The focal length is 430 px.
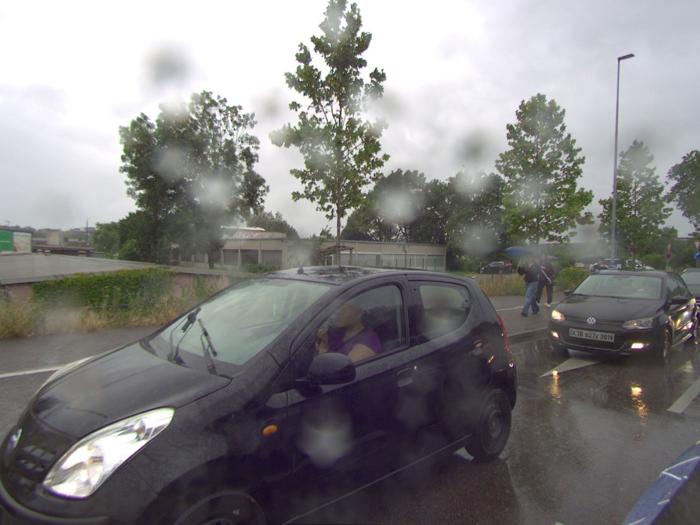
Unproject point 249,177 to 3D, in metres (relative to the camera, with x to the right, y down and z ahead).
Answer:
(-8.90, -7.15, 37.68)

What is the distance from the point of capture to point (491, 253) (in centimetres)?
6405

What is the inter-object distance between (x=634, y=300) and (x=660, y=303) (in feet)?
1.60

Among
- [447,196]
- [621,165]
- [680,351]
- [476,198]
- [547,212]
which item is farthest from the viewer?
[447,196]

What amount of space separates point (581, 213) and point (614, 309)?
14553 mm

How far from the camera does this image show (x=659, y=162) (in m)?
27.9

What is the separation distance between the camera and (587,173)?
66.2ft

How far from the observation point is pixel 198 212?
36.3 meters

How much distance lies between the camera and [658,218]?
28.2m

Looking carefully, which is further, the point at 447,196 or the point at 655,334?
the point at 447,196

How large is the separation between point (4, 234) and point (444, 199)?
2267 inches

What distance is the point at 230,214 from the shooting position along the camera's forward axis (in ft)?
113

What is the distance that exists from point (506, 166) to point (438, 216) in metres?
50.4

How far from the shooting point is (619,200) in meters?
28.8

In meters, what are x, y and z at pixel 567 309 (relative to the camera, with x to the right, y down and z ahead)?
(3.59, 0.75, 7.43)

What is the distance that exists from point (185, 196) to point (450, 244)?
4020cm

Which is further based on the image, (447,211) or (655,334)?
(447,211)

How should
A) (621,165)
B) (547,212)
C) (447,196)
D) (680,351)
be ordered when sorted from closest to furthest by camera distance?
(680,351) → (547,212) → (621,165) → (447,196)

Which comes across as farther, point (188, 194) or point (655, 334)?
point (188, 194)

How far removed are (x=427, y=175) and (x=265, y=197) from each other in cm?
4693

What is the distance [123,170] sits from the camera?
31754 millimetres

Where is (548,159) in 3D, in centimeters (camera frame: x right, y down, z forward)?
(868, -436, 1954)

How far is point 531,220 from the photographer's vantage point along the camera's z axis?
2014cm
